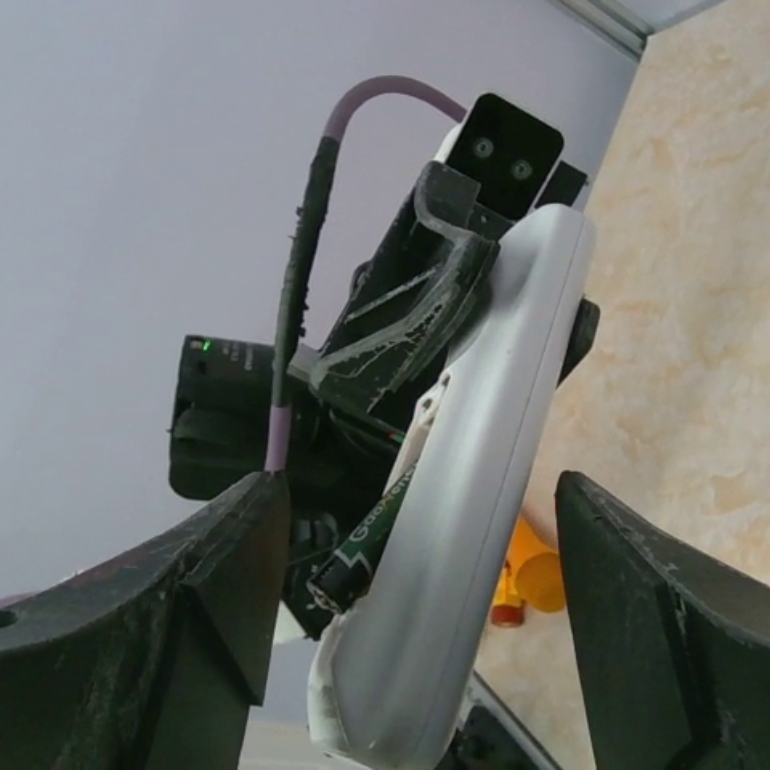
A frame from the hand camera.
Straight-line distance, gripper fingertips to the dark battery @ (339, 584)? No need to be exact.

~3 cm.

